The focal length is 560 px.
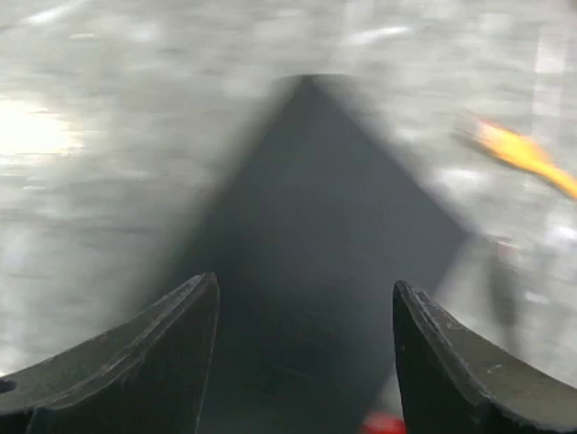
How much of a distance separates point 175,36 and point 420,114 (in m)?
0.108

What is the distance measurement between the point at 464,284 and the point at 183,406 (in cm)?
17.1

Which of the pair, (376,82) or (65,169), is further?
(376,82)

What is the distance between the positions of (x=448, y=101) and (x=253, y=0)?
0.318 ft

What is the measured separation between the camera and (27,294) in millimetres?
187

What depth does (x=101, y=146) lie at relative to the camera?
7.64 inches

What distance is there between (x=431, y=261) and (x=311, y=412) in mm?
74

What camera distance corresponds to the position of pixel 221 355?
0.611ft

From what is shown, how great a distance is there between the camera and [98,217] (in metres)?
0.194

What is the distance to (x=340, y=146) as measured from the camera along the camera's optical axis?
199mm

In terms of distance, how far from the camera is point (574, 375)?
0.284m

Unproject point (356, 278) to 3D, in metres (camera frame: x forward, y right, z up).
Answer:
(0.204, 0.025, -0.023)

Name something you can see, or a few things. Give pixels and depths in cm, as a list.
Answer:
- switch [299, 207]: 19.5 cm

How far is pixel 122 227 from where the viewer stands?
0.648 ft

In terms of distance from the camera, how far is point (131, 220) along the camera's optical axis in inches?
7.81

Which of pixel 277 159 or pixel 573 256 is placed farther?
pixel 573 256

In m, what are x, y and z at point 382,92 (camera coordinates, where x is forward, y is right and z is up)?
(0.233, 0.040, 0.052)

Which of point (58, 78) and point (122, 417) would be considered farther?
point (58, 78)
